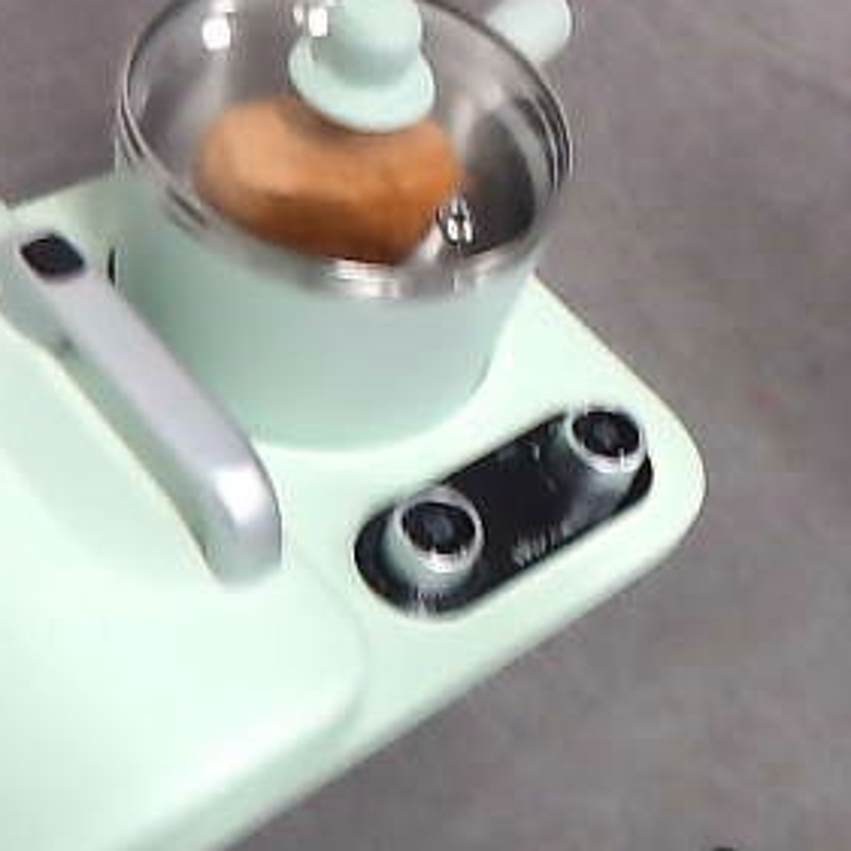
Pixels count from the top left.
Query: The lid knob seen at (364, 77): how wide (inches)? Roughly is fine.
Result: 2 in.
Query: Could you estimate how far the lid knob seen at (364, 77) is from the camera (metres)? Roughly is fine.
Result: 0.45 m.
